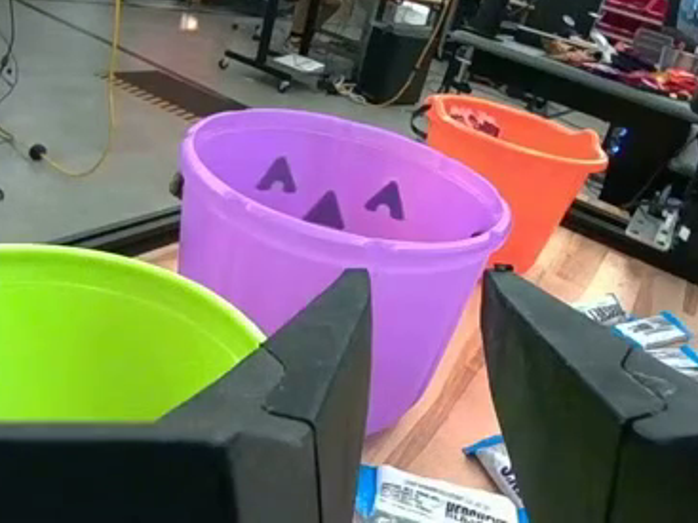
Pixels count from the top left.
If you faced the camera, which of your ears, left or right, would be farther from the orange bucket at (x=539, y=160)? right
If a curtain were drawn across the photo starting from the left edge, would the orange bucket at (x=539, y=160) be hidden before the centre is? no
